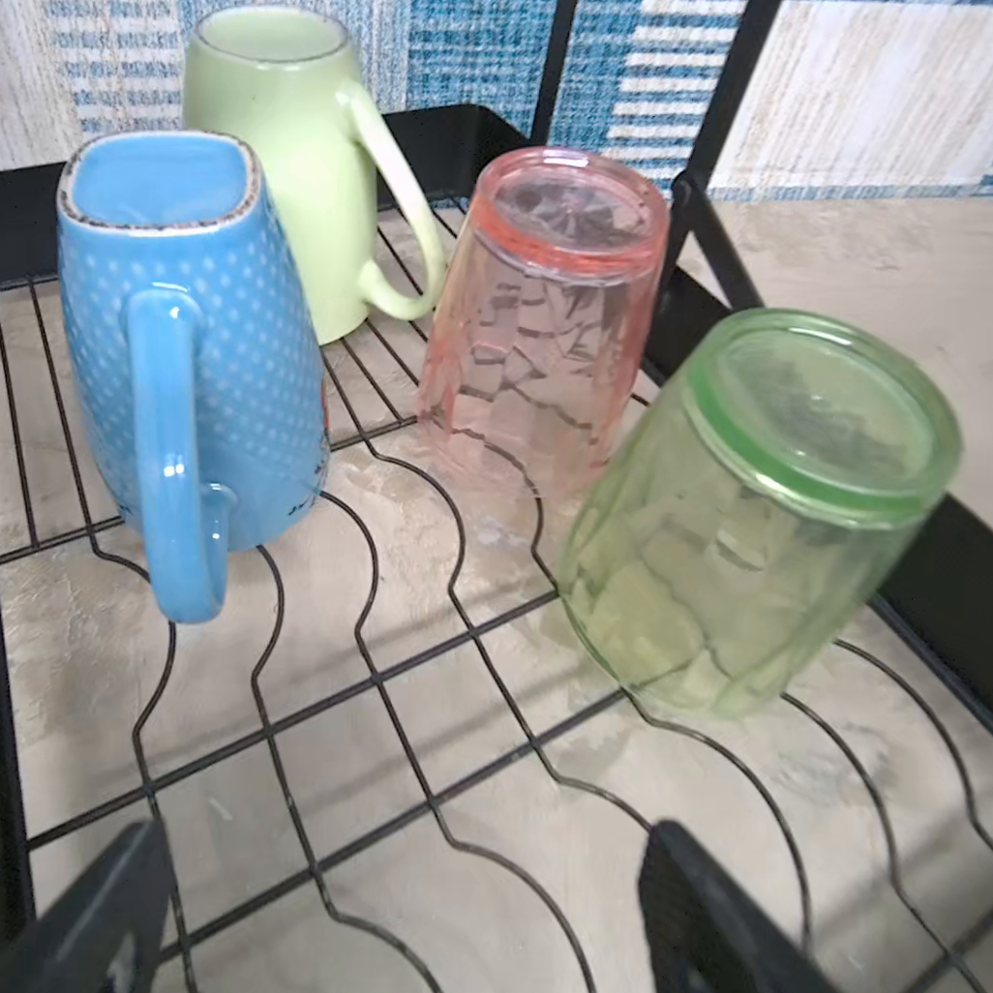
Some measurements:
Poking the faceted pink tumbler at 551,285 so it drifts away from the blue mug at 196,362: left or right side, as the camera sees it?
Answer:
Left.
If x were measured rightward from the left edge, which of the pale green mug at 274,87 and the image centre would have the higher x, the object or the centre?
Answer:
The centre.
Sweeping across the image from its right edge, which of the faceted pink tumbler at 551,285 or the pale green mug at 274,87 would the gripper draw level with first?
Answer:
The faceted pink tumbler.
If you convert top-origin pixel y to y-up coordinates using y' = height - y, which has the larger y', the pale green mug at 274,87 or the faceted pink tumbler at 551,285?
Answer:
The pale green mug.
